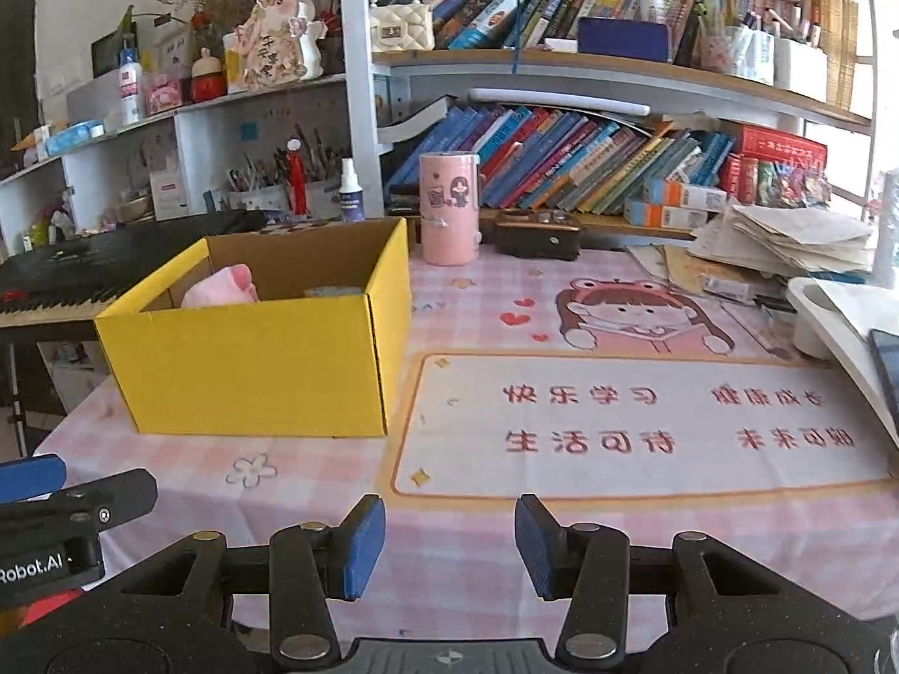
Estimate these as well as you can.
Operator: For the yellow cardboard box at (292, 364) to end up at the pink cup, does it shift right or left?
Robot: right
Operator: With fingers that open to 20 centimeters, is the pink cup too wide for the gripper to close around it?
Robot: no
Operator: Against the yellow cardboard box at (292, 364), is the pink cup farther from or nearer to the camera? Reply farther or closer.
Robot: farther
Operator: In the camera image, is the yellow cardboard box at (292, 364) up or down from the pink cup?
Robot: down
